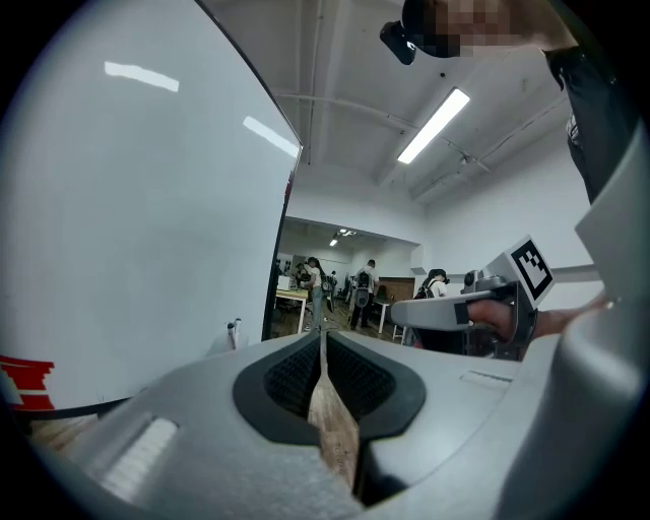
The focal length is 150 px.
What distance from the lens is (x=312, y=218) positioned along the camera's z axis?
2.83 m

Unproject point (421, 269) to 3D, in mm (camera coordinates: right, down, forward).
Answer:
(2100, 261, 2943)

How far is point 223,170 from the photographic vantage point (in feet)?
1.00

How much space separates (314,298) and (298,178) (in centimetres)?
246.5

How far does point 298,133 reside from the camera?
216.4cm

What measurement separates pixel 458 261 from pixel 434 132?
2132mm

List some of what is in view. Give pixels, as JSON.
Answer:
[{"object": "whiteboard", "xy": [152, 202]}]

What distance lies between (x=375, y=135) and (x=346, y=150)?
625 millimetres

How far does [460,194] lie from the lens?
2.20 metres

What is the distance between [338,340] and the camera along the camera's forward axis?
94 millimetres

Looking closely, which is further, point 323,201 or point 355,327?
point 355,327

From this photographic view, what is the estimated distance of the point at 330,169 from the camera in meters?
2.92

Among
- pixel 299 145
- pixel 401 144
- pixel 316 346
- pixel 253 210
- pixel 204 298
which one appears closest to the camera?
pixel 316 346

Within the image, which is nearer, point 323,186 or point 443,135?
point 443,135

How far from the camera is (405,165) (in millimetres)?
2404

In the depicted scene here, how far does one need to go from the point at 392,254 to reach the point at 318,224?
7.681 feet

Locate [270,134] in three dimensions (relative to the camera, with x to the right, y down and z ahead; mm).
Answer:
(-179, -418, 423)

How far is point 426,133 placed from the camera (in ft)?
4.10
